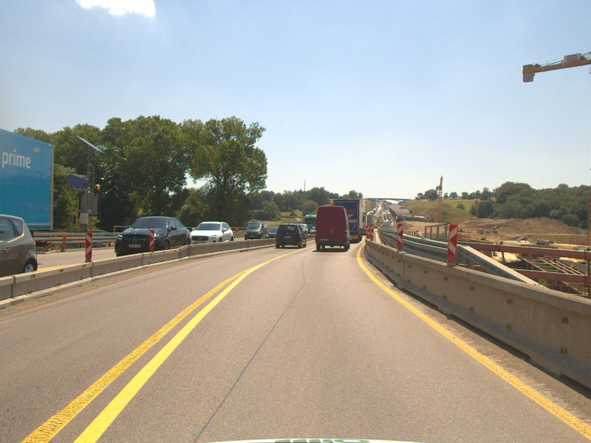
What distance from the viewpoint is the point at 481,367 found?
653cm

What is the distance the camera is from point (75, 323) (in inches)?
355

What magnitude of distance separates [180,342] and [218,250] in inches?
829

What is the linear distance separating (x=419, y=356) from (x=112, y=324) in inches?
175

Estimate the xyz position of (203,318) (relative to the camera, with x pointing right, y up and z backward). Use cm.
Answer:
(-145, -146, -937)

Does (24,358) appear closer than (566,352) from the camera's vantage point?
No

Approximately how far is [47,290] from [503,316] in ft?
28.0

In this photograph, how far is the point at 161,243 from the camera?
19594 millimetres

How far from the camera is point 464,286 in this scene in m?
9.77

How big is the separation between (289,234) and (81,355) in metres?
32.9

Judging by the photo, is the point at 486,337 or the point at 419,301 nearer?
the point at 486,337

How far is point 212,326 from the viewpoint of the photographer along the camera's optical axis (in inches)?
340

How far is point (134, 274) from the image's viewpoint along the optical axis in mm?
17032

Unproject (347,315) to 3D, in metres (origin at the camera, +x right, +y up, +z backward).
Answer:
(0.85, -1.49, -9.89)

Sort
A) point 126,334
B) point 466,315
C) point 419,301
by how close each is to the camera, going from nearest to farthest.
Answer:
point 126,334 < point 466,315 < point 419,301

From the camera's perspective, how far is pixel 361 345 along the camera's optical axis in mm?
7376

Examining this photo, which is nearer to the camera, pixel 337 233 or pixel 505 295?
pixel 505 295

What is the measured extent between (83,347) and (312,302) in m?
5.14

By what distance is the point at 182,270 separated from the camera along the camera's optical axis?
18.7 meters

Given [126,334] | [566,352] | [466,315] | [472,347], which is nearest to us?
[566,352]

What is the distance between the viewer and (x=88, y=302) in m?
11.2

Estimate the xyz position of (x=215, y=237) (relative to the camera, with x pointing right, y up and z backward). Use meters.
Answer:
(-4.46, -0.84, -33.30)

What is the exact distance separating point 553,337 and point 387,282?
9.24 metres
